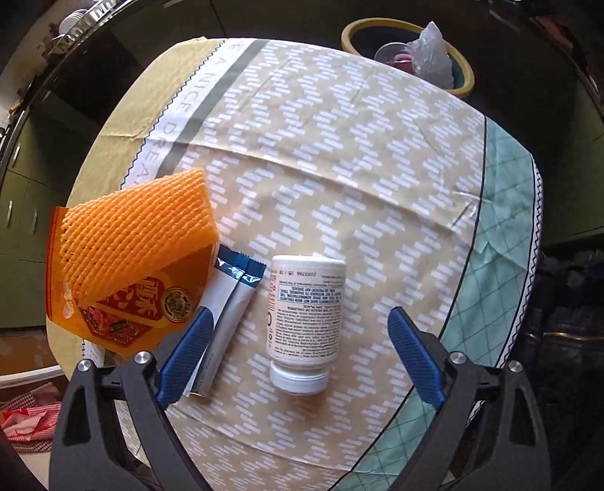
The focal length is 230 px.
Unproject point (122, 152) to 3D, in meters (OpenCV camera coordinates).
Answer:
(-0.242, -0.134, 0.231)

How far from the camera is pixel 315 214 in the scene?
19.3cm

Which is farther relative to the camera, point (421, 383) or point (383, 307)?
point (383, 307)

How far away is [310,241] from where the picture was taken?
0.190m

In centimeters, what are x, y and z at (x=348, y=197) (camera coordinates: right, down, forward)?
(4.4, -4.4, 19.2)

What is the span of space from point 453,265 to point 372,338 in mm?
98

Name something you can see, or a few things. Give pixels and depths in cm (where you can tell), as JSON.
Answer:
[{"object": "orange snack packet", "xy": [128, 313]}, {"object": "white pill bottle", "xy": [305, 321], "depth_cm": 14.5}, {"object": "tabletop", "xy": [339, 158], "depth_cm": 19.7}, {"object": "orange foam net", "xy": [132, 230]}]

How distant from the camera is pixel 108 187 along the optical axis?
22.5cm

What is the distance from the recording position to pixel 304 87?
21.4cm

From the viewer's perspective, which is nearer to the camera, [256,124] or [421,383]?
[421,383]

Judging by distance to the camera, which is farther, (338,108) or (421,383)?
(338,108)

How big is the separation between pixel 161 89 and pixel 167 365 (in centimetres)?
36.5

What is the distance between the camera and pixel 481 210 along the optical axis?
17.5cm

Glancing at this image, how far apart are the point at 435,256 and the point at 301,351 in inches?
5.40

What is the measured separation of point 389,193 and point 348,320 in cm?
11.3

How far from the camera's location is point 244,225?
0.198 metres

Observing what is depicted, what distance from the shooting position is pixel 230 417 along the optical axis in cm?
17.5

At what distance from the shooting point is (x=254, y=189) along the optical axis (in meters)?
0.201
